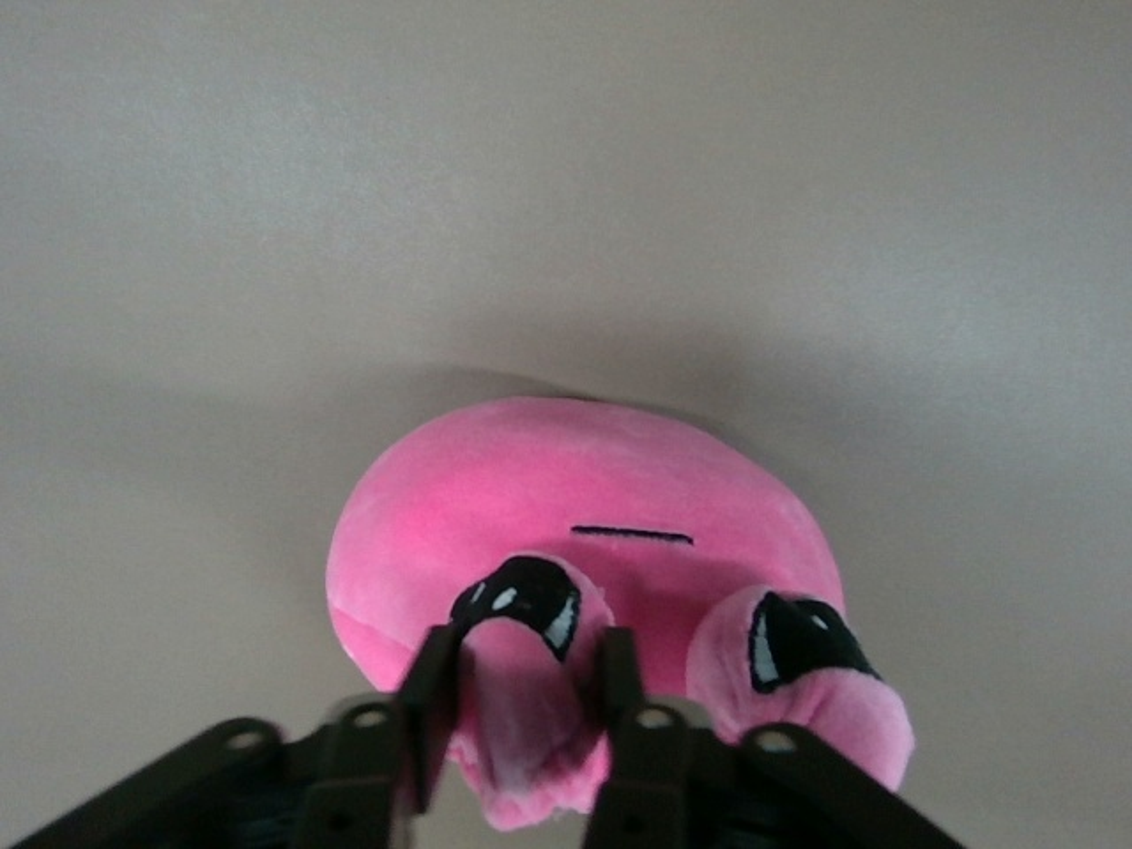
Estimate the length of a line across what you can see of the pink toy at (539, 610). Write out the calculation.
Physical size ≈ 16.8 cm
Endpoints: (337, 632), (838, 579)
Size in the image = sqrt((838 - 337)^2 + (632 - 579)^2) = 504 px
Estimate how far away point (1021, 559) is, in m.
0.348
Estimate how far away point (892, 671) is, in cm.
35.9
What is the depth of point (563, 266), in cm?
29.9
